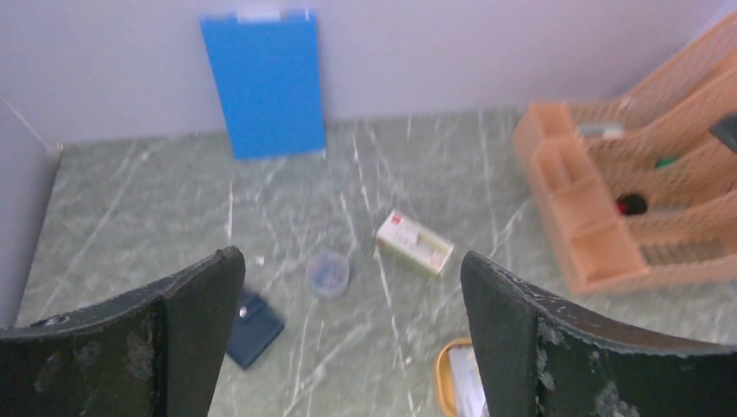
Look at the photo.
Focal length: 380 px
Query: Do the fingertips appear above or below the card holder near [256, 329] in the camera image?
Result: above
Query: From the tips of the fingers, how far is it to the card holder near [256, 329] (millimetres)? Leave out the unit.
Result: 403
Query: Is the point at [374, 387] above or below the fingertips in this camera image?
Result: below
